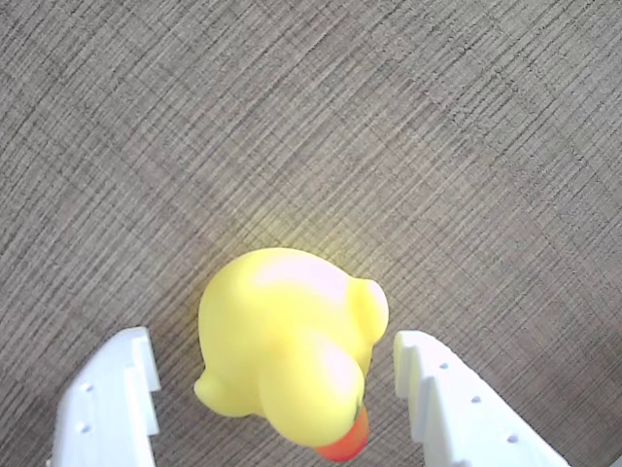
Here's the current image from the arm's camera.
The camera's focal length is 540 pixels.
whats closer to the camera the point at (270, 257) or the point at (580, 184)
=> That's the point at (270, 257).
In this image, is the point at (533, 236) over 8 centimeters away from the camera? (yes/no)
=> Yes.
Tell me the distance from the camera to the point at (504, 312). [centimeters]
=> Close to 13.4 centimeters.
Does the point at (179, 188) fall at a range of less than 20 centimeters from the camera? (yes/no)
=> Yes.
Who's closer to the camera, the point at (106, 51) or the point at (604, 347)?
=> I'd say the point at (106, 51).
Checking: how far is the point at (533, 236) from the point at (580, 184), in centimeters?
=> That's roughly 1.9 centimeters.
